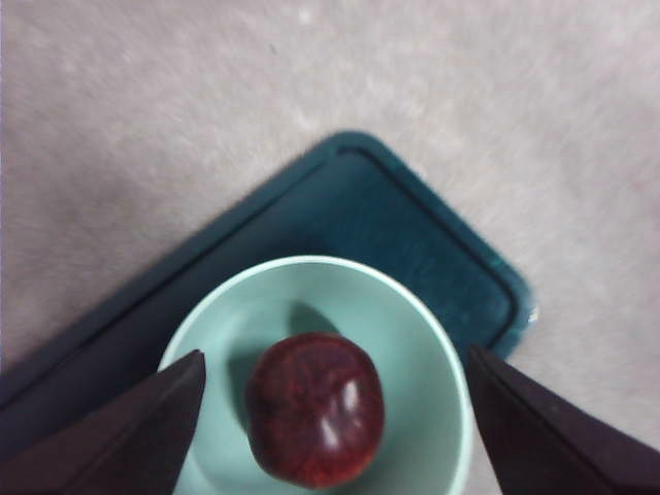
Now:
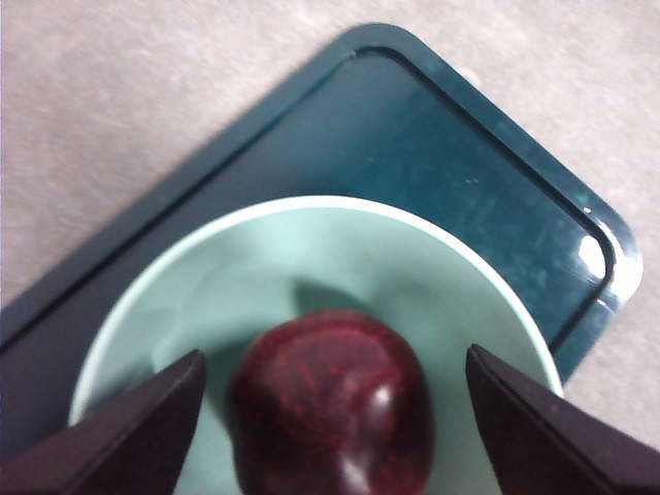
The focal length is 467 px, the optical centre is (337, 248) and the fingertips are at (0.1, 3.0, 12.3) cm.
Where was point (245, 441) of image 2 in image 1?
[260, 413]
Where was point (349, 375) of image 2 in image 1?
[331, 370]
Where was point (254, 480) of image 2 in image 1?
[266, 435]
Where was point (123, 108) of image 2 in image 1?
[167, 180]
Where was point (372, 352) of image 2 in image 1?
[347, 357]
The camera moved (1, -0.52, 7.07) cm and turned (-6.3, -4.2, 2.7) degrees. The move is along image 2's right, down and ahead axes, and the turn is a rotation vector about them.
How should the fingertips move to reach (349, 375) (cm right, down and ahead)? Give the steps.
Match in image 1: (331, 370)
Lens distortion: small
Corrected for the turn = (331, 370) rotated by (6.3, 4.2, -2.7) degrees = (369, 316)
Shift in y = 316 - 375 = -59 px
Pixels from centre = 316 - 248 = 68 px
Depth = (focal length · move down - pixels from centre · move ahead) / shift = (467 · (-0.52) - 68 · 7.07) / (-59) = (-242.84 - 480.76) / (-59) = -723.6 / (-59) = 12.3 cm
Right of the camera = (x - centre x) · depth / focal length = (349 - 337) · 12.3 / 467 = 0.3 cm
Down from the camera = (y - centre y) · depth / focal length = (375 - 248) · 12.3 / 467 = 3.3 cm
Offset = (right, down, depth) - fingertips = (0.3, 3.3, 12.3) - (0.1, 3.0, 12.3) = (0.2, 0.3, 0.0) cm
Would the fingertips close on that exact spot? yes
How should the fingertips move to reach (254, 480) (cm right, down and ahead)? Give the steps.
Match in image 1: (266, 435)
Lens distortion: small
Corrected for the turn = (266, 435) rotated by (6.3, 4.2, -2.7) degrees = (310, 379)
Shift in y = 379 - 480 = -101 px
Pixels from centre = 379 - 248 = 131 px
Depth = (focal length · move down - pixels from centre · move ahead) / shift = (467 · (-0.52) - 131 · 7.07) / (-101) = (-242.84 - 926.17) / (-101) = -1169.01 / (-101) = 11.6 cm
Right of the camera = (x - centre x) · depth / focal length = (254 - 337) · 11.6 / 467 = -2.1 cm
Down from the camera = (y - centre y) · depth / focal length = (480 - 248) · 11.6 / 467 = 5.8 cm
Offset = (right, down, depth) - fingertips = (-2.1, 5.8, 11.6) - (0.1, 3.0, 12.3) = (-2.2, 2.8, -0.7) cm
Would the fingertips close on that exact spot? no
